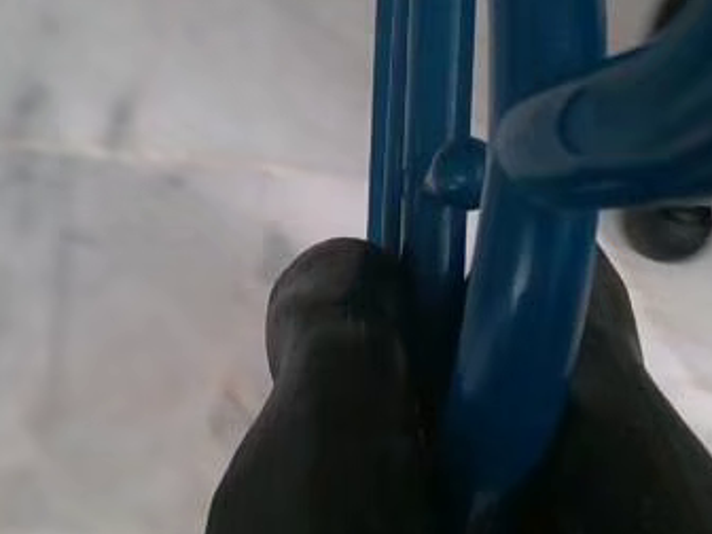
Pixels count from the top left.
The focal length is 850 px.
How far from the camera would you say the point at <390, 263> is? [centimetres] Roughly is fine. 9
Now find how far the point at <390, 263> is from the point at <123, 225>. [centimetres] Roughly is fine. 58
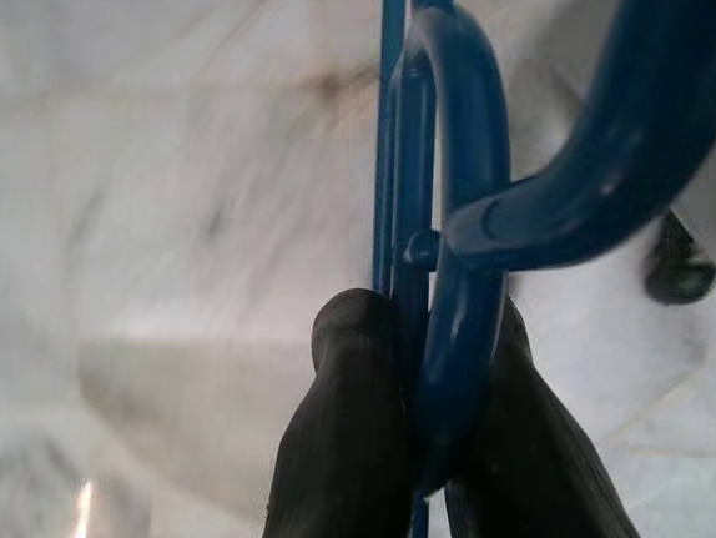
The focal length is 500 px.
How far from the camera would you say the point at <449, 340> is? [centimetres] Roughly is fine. 6
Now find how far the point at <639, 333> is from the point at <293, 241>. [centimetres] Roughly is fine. 42
